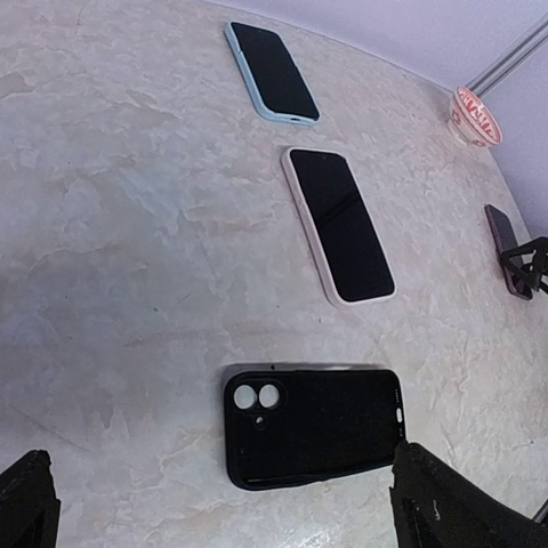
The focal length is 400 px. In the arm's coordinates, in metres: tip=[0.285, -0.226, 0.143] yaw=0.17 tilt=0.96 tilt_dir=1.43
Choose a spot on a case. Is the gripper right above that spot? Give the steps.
Case: at (335, 425)
Spot straight below the gripper: (125, 461)
Gap right in the image ≈ 0.145 m
Gap up in the image ≈ 0.021 m
Image right, in the arm's axes = (cos(yaw), sin(yaw)) = (cos(0.17), sin(0.17)) = (0.986, 0.169)
Image up, in the arm's axes = (-sin(yaw), cos(yaw)) = (-0.169, 0.986)
Move = gap right × image right + gap up × image up = 0.145 × (0.986, 0.169) + 0.021 × (-0.169, 0.986) = (0.139, 0.045) m
Goal = tip + move = (0.285, -0.226) + (0.139, 0.045) = (0.424, -0.181) m
Length of the move = √(0.139² + 0.045²) = 0.146 m
Lined up (within 0.02 m)? 0.146 ≥ 0.02, so no
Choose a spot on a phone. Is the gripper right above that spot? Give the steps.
Phone: at (279, 91)
Spot straight below the gripper: (125, 461)
Gap right in the image ≈ 0.121 m
Gap up in the image ≈ 0.331 m
Image right, in the arm's axes = (cos(yaw), sin(yaw)) = (cos(0.17), sin(0.17)) = (0.986, 0.169)
Image up, in the arm's axes = (-sin(yaw), cos(yaw)) = (-0.169, 0.986)
Move = gap right × image right + gap up × image up = 0.121 × (0.986, 0.169) + 0.331 × (-0.169, 0.986) = (0.063, 0.347) m
Goal = tip + move = (0.285, -0.226) + (0.063, 0.347) = (0.348, 0.121) m
Length of the move = √(0.063² + 0.347²) = 0.353 m
Lined up (within 0.02 m)? 0.353 ≥ 0.02, so no
